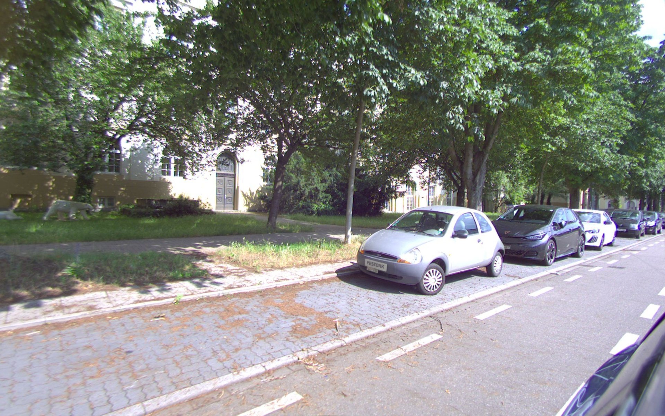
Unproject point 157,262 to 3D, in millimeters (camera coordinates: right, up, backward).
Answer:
(-3196, -1046, -6424)

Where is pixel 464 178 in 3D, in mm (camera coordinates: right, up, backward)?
(5891, 1083, -14783)

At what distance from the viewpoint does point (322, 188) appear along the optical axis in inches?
969

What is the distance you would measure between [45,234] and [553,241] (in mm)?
13141

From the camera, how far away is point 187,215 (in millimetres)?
17996

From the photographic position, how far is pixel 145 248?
8.27 metres

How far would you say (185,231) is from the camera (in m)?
10.7

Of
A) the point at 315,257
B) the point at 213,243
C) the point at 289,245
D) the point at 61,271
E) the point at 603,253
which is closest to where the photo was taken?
the point at 61,271

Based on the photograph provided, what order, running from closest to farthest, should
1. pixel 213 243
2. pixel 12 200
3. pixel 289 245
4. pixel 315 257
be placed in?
pixel 315 257 < pixel 289 245 < pixel 213 243 < pixel 12 200

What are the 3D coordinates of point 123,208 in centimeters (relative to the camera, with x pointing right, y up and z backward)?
(-1219, -27, -2046)

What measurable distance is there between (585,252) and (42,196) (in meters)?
26.1

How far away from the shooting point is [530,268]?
816 cm

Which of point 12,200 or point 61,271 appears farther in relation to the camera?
point 12,200

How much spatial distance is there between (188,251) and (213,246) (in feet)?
2.93

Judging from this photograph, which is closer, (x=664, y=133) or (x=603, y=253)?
(x=603, y=253)

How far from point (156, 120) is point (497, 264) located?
53.8 feet

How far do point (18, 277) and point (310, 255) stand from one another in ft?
16.9

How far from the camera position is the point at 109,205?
22.0 m

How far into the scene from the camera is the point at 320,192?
1110 inches

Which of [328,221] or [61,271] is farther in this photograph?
[328,221]

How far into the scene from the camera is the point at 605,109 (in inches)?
689

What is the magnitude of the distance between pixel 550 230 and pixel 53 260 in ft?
35.1

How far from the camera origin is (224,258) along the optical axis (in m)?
7.42
